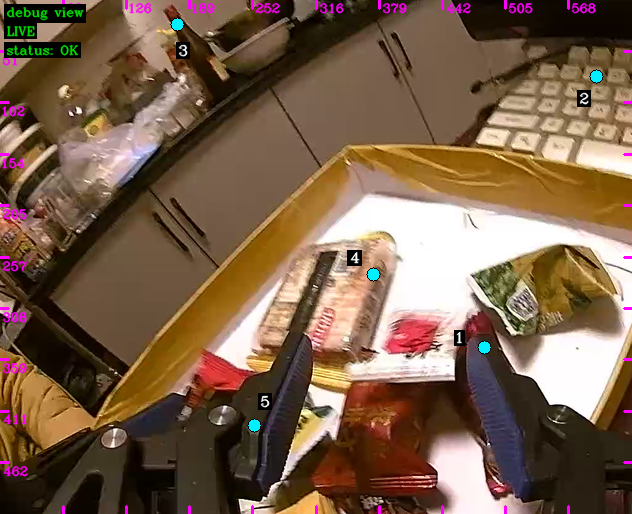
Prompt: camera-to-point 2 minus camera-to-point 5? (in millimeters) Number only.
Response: 106

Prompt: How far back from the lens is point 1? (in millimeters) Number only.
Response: 99

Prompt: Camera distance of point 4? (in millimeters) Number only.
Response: 209

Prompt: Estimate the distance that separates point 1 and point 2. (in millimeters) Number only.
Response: 221

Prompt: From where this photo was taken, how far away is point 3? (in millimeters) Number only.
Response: 752

